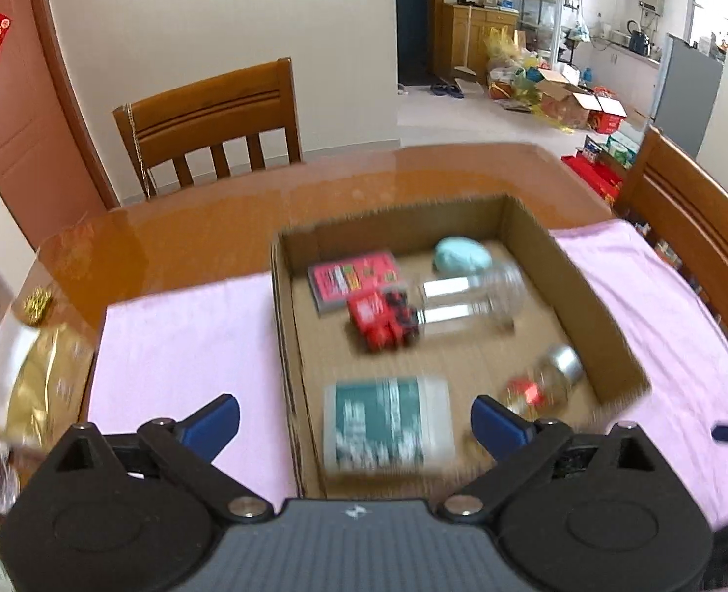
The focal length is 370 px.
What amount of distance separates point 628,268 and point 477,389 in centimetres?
28.5

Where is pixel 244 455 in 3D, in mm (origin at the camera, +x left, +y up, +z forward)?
(93, -124, 256)

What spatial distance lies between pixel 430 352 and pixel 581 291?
142mm

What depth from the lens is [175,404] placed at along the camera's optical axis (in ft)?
0.932

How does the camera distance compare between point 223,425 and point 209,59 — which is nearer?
point 223,425

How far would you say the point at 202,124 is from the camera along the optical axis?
2.099ft

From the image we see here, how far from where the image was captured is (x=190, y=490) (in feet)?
0.203

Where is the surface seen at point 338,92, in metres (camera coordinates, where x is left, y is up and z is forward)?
(0.132, 1.115, 1.786)

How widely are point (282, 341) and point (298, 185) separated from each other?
32.5 cm

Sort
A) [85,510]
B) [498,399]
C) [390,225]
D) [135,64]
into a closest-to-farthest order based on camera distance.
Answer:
[85,510] < [498,399] < [390,225] < [135,64]

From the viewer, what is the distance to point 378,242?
0.363m

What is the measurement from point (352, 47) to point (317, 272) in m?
1.791

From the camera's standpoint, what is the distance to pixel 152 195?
0.666m

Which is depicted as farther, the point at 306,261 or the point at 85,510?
the point at 306,261

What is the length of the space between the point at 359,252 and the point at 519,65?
11.496 ft

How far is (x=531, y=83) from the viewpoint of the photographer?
8.538ft

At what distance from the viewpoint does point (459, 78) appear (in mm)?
3072

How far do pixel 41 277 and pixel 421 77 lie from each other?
12.309ft

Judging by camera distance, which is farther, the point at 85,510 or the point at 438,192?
the point at 438,192

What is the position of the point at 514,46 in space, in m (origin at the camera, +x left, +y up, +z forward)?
(-1.495, 2.475, 2.782)

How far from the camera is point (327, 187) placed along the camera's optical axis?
0.497 meters

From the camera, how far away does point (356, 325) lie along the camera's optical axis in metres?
0.321

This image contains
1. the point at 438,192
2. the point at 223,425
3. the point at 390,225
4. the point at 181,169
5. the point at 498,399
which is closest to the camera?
the point at 223,425
